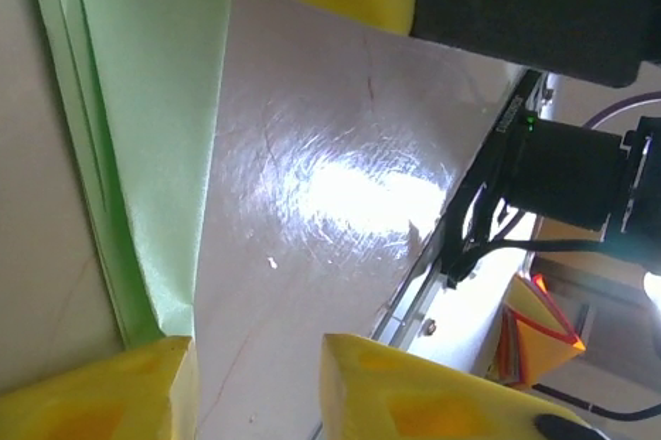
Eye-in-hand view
estimated depth of the thin light-green paper sheet @ x=149, y=99	9.0 centimetres
side offset from the fingertips to the thin light-green paper sheet @ x=149, y=99	1.8 centimetres to the left
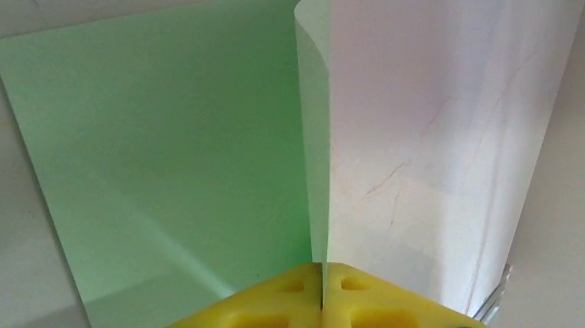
estimated depth of the sheet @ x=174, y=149	11.2 centimetres
side offset from the fingertips to the sheet	3.9 centimetres to the left
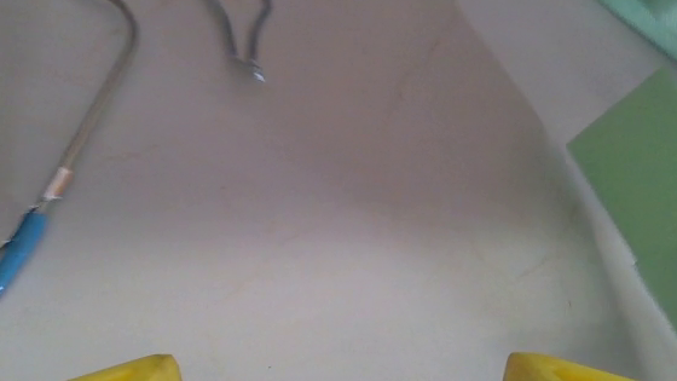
estimated depth of the stethoscope @ x=80, y=130	24.2 centimetres
side offset from the fingertips to the stethoscope @ x=80, y=130	13.3 centimetres to the left
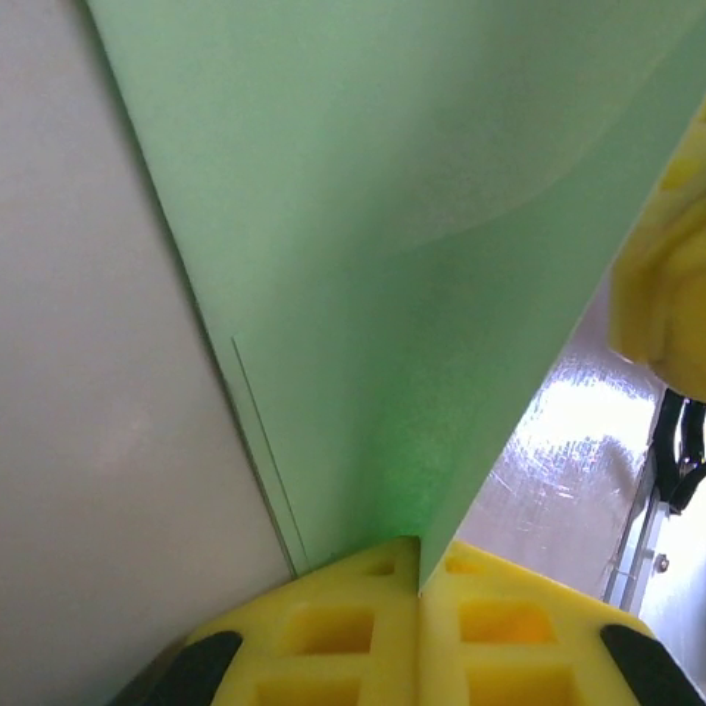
estimated depth of the paper @ x=381, y=221	7.8 centimetres
side offset from the fingertips to the paper @ x=381, y=221	0.6 centimetres to the left
